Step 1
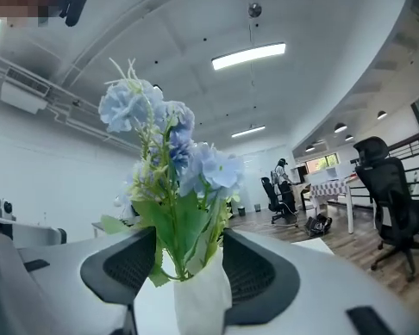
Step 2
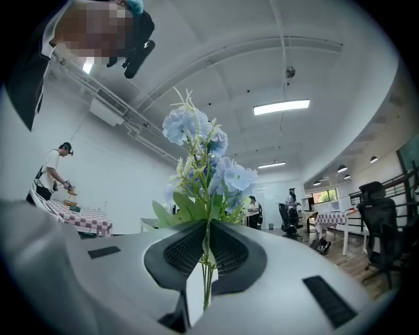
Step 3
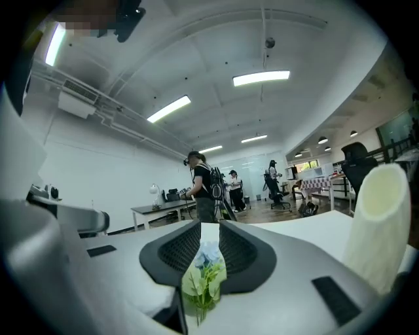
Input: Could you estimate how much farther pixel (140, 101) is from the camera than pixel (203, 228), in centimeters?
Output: 170
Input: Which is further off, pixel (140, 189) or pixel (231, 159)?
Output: pixel (231, 159)
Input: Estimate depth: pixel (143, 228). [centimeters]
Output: 247
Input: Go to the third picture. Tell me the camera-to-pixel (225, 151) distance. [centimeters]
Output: 577
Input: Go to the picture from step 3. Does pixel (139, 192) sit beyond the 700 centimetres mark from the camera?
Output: No.
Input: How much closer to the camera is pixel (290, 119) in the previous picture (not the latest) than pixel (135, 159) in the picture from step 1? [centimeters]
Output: 153
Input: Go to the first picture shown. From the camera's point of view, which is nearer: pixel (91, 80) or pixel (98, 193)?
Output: pixel (91, 80)
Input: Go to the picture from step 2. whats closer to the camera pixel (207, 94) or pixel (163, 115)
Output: pixel (207, 94)
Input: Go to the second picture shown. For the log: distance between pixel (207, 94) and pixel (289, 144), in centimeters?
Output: 414
